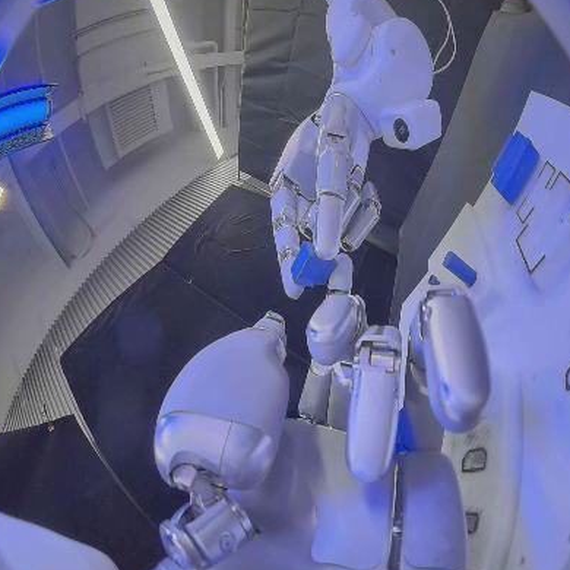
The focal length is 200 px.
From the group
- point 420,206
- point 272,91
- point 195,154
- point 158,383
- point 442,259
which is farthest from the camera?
point 195,154

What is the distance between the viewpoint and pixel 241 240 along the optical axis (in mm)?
1129

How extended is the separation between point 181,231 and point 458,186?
4.525 feet

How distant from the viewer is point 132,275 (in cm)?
104.3

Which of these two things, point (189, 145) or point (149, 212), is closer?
point (149, 212)

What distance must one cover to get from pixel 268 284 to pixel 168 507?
866 mm

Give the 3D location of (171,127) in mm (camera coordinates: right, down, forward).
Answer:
(-1296, -1469, 1836)

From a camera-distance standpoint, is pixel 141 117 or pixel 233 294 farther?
pixel 141 117

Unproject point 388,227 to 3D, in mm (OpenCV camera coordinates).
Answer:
(635, -298, 1117)

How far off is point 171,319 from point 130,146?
174.7 centimetres

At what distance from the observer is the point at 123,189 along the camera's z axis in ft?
4.955

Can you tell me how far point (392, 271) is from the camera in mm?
1032

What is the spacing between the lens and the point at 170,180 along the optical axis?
5.293ft

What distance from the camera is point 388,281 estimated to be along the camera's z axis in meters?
0.998

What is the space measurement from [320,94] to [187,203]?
3.564 feet

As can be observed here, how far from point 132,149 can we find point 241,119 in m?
1.371

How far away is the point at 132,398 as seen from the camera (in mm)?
654

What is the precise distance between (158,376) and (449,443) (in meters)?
0.942

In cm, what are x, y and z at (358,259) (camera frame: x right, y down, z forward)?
(41.4, -12.1, 106.6)

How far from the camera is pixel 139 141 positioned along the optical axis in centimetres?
156.5

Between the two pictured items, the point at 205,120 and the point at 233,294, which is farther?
the point at 205,120

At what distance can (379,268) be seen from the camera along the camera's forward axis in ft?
3.414

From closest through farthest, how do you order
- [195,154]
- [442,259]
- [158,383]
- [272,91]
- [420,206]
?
[442,259] → [420,206] → [158,383] → [272,91] → [195,154]
